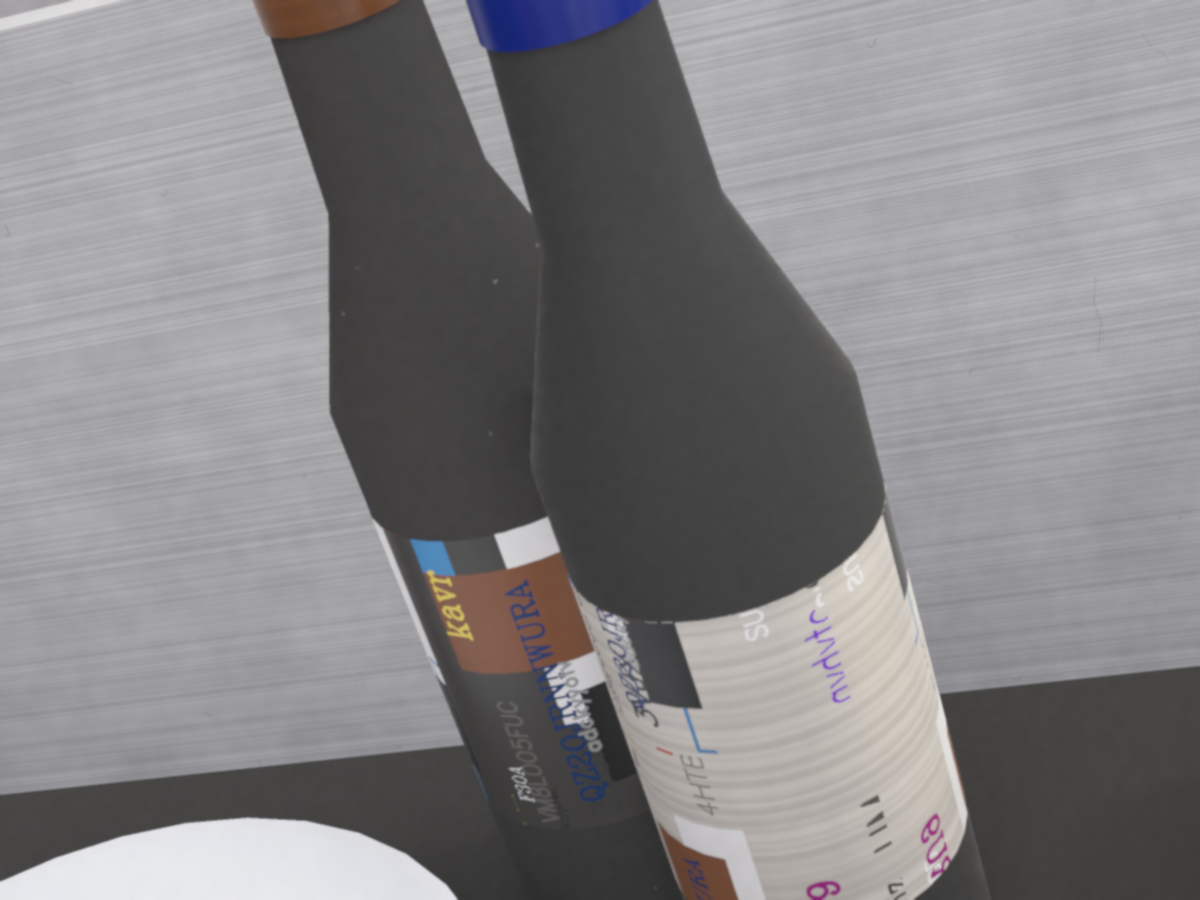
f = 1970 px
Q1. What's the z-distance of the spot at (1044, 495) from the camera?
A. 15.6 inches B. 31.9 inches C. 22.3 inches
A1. B

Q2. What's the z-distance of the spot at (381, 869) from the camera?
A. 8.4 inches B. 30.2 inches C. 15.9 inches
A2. C

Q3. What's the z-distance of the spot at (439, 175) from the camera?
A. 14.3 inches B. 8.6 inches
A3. A

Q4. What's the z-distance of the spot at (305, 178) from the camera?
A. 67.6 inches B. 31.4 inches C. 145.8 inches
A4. B

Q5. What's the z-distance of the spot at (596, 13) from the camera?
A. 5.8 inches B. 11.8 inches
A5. B

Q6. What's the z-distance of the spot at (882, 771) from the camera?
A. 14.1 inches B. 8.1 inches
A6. A

